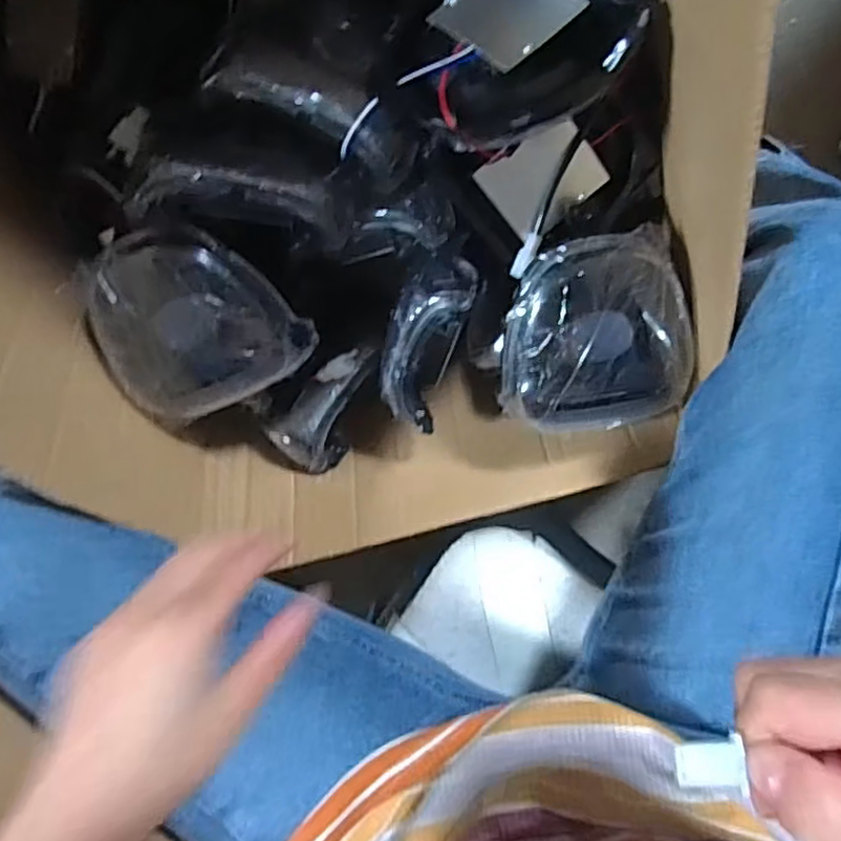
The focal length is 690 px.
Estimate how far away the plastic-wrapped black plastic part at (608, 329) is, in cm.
44.6
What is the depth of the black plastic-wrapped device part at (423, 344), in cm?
47.7
